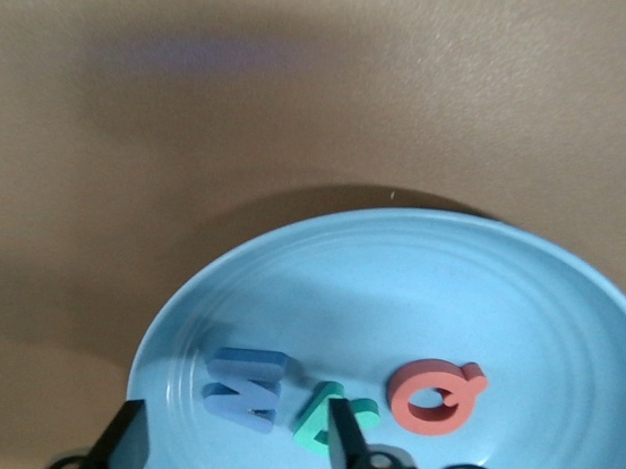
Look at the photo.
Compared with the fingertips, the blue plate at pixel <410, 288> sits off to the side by 63 millimetres to the right.
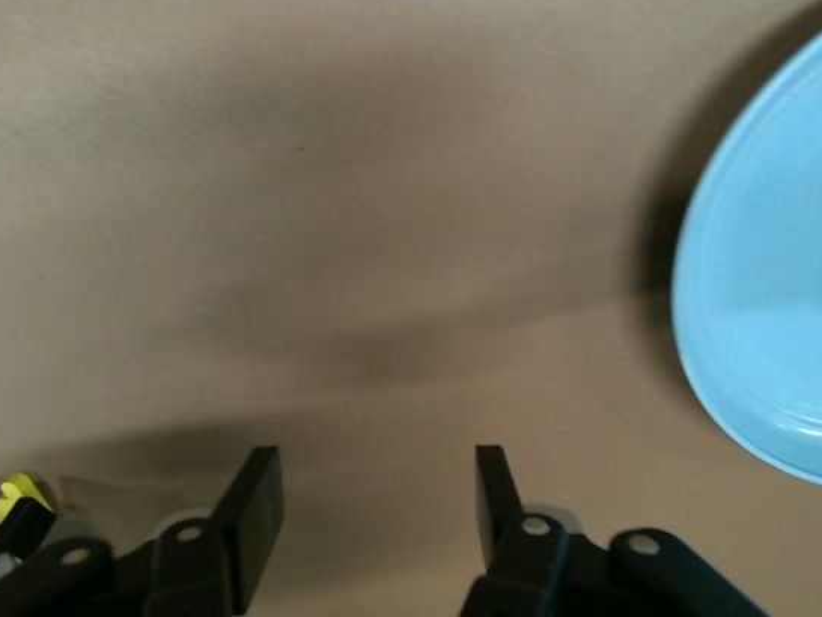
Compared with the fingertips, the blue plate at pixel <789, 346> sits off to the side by 157 millimetres to the right.
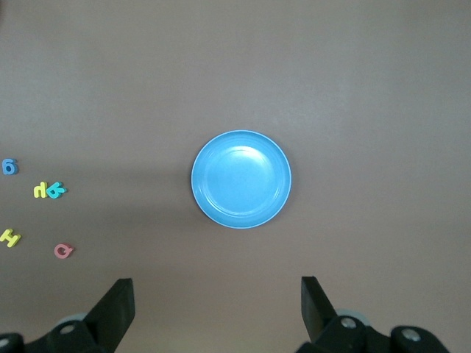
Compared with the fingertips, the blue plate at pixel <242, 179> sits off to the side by 26 millimetres to the right.
